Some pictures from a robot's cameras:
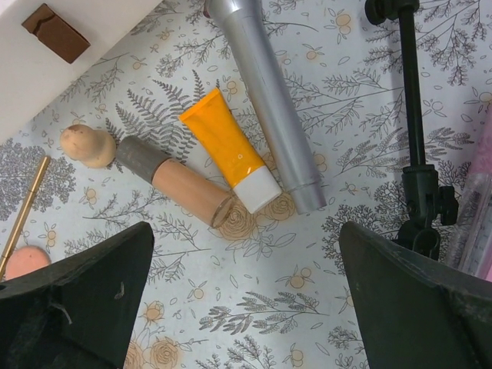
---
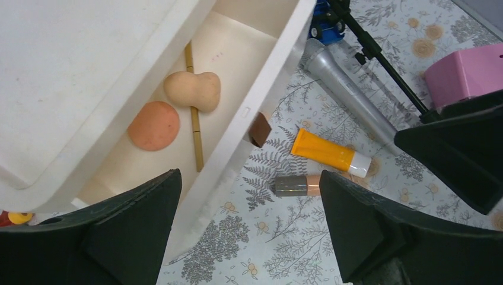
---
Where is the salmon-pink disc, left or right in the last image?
left
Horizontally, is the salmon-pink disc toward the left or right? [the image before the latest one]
left
